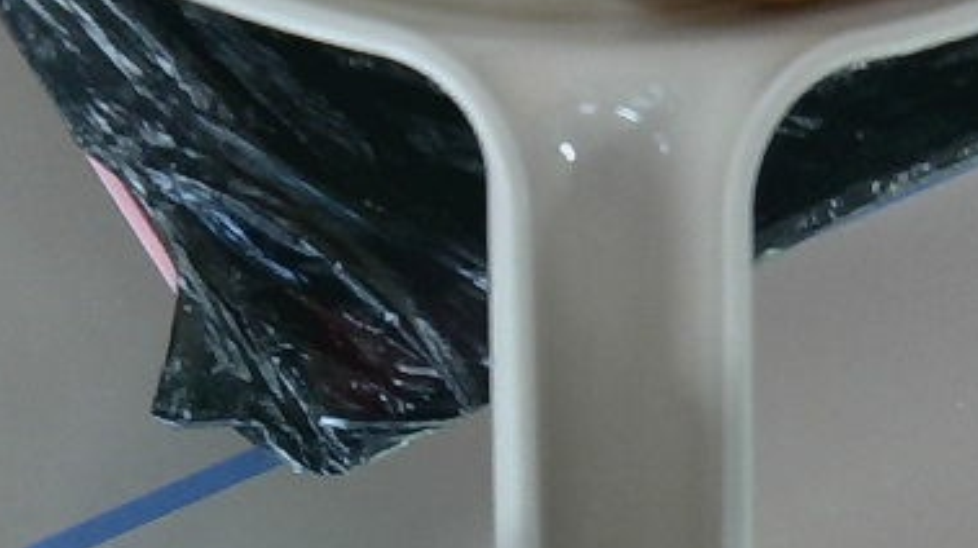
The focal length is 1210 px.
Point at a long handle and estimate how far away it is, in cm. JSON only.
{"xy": [614, 158], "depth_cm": 14.4}
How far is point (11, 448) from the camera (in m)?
0.417
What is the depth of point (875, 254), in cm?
40.2
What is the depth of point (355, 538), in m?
0.427
